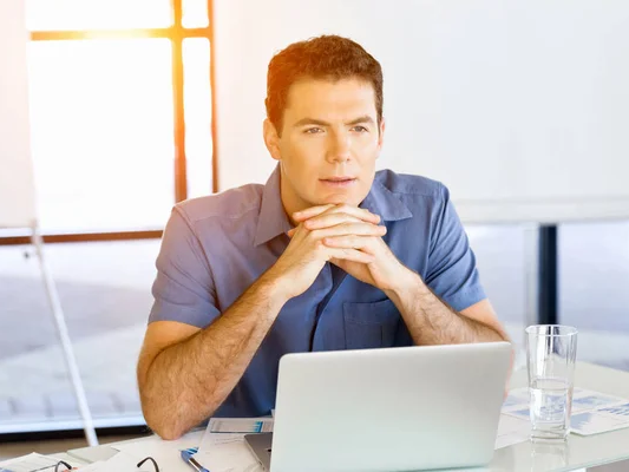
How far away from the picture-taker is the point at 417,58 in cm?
307

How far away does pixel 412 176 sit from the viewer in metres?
1.98

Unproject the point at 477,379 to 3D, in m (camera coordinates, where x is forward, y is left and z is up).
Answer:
(1.18, -0.21, -0.18)

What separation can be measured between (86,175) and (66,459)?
6.51 feet

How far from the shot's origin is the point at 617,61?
3186 millimetres

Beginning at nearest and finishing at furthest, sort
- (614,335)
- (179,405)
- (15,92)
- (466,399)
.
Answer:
1. (466,399)
2. (179,405)
3. (15,92)
4. (614,335)

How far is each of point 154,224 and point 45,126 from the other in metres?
0.49

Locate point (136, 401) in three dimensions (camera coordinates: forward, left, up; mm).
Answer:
(3695, 712, -663)

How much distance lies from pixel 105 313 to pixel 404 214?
3907 mm

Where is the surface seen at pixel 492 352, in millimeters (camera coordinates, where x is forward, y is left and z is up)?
(1175, -226, -148)

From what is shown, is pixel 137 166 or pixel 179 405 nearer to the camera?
pixel 179 405

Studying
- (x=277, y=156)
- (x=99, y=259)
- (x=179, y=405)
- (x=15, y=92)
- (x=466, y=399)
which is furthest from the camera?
(x=99, y=259)

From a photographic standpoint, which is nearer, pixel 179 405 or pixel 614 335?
pixel 179 405

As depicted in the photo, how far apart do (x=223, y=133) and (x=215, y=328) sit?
1.54 meters

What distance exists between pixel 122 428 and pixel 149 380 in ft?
6.29

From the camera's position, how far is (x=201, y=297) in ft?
5.64

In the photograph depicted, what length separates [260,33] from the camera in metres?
2.99

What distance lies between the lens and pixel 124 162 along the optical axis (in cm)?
322

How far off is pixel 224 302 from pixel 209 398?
0.94ft

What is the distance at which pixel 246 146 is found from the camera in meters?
3.02

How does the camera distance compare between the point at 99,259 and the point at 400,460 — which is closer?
the point at 400,460

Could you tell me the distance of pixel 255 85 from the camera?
3.00m

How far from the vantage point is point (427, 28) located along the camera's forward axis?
3.06 metres
